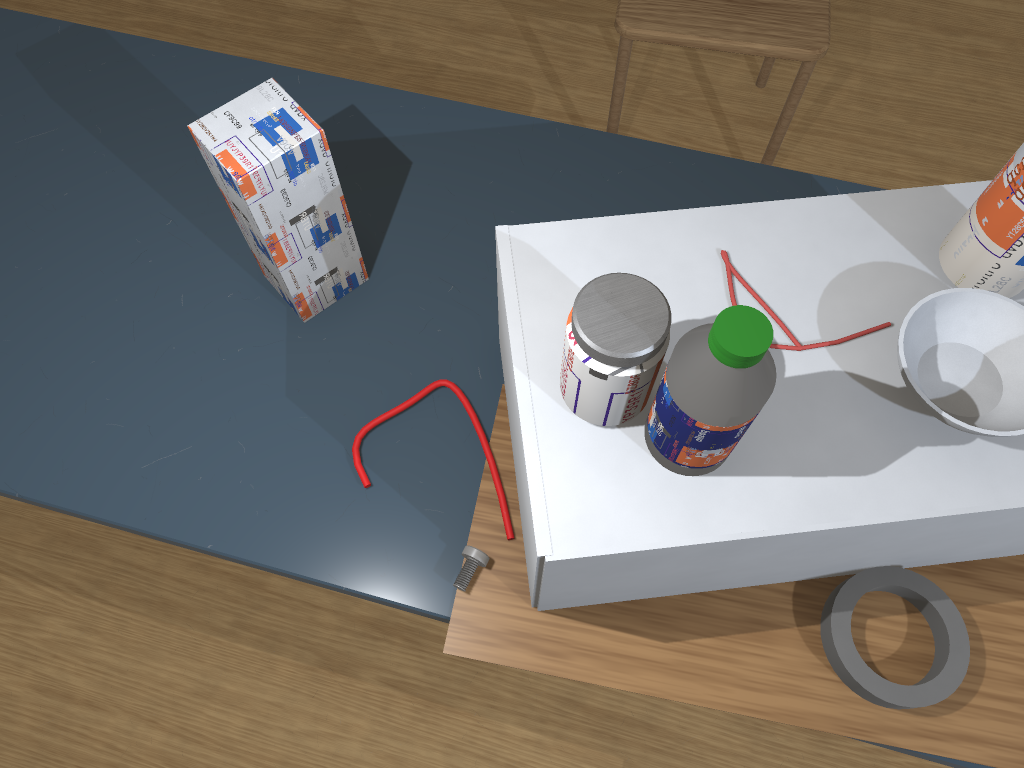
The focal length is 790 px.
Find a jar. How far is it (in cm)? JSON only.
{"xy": [614, 348], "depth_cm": 44.0}
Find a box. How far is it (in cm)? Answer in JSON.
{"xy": [283, 195], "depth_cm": 62.7}
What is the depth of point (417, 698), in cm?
150.2
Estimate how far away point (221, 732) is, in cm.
147.7
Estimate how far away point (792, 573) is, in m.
0.628
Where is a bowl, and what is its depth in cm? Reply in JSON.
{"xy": [966, 360], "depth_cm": 54.5}
